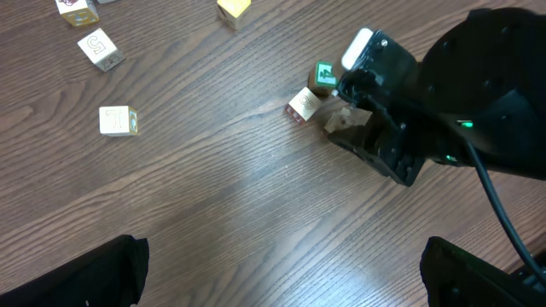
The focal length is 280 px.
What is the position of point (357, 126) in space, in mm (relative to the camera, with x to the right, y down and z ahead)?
(81, -27, 270)

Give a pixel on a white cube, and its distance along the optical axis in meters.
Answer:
(117, 121), 0.300 meters

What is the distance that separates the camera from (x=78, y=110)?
32.5cm

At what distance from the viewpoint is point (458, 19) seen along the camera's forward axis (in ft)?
1.309

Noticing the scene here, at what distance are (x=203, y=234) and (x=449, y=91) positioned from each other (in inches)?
11.52

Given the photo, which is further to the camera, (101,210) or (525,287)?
(101,210)

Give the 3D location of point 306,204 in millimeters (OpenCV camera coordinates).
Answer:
(42, 64, 355)

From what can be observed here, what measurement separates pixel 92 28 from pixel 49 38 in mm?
50

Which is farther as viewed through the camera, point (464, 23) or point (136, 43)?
point (136, 43)

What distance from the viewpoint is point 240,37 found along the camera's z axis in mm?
355

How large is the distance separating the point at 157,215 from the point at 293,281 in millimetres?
187

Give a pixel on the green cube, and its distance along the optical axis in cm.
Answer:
[324, 76], 33.5 cm

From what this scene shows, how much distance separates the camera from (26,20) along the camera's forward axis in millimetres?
323

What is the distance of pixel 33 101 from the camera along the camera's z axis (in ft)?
1.047

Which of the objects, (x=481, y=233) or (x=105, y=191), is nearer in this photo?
(x=105, y=191)

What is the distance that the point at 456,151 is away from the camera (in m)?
0.207

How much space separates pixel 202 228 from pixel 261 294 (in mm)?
110

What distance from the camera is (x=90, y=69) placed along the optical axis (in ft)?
1.080

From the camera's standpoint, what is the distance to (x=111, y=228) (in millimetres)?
323
